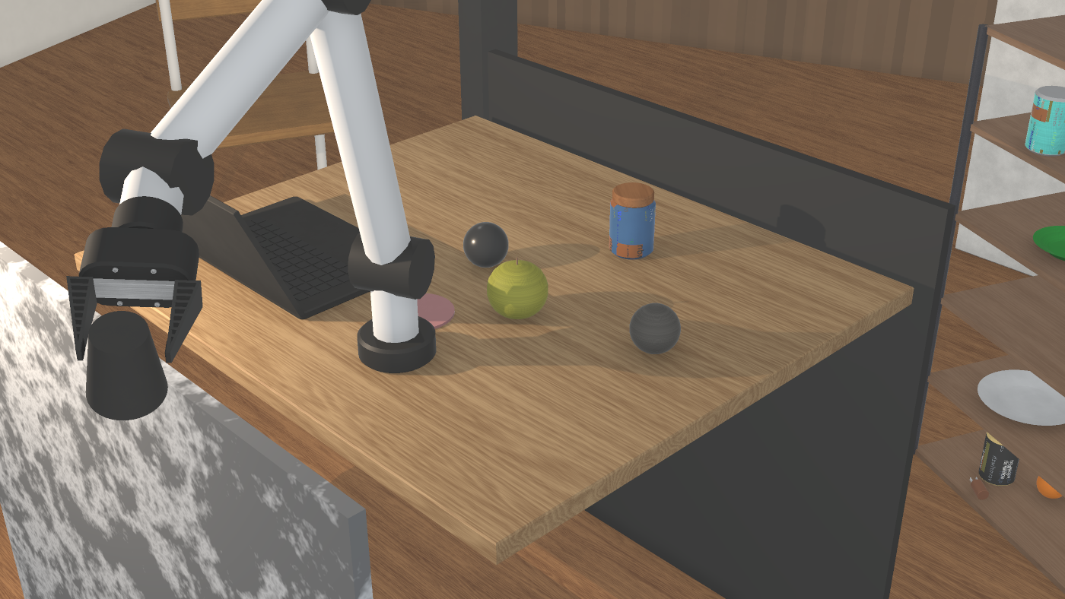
Estimate depth: the cup at x=123, y=368. Give it in centimetres.
Answer: 113 cm
The jar at x=632, y=220 or the surface at x=322, y=122: which one is nearer the camera?
Answer: The jar at x=632, y=220
Please determine how far apart the cup at x=123, y=368 and the ball at x=655, y=328 are. Give it in centimetres.
Answer: 75 cm
The ball at x=655, y=328 or the laptop at x=290, y=245, which one's closer?
Answer: The ball
